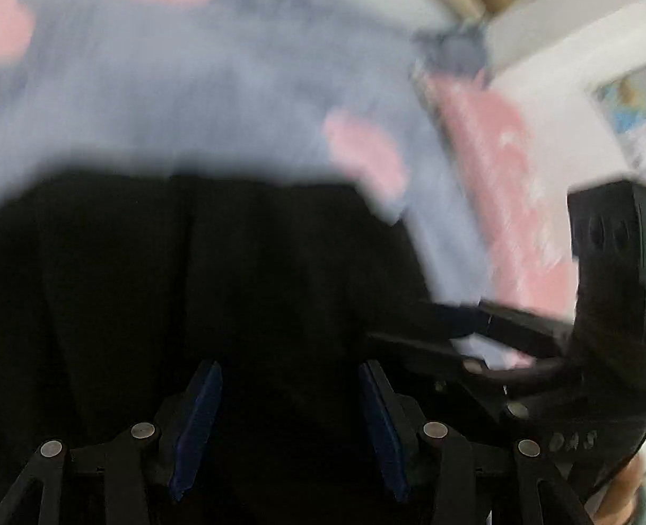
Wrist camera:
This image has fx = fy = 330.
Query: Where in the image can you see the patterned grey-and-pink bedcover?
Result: (151, 94)
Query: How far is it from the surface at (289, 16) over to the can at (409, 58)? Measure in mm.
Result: Can not visible
